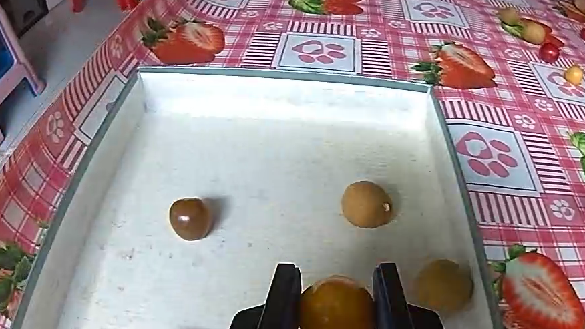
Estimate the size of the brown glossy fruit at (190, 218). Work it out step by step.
Physical size ≈ 2.2 cm
Endpoints: (190, 197), (190, 240)
Size in pixels = 240 - 197 = 43 px
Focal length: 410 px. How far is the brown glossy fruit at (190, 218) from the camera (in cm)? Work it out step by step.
Distance = focal length × physical size / size in pixels = 410 × 2.2 / 43 = 21.0 cm
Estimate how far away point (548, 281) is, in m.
0.210
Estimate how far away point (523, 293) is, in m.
0.204
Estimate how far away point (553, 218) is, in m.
0.244
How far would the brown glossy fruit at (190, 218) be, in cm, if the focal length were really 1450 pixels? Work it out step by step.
Distance = focal length × physical size / size in pixels = 1450 × 2.2 / 43 = 74.2 cm
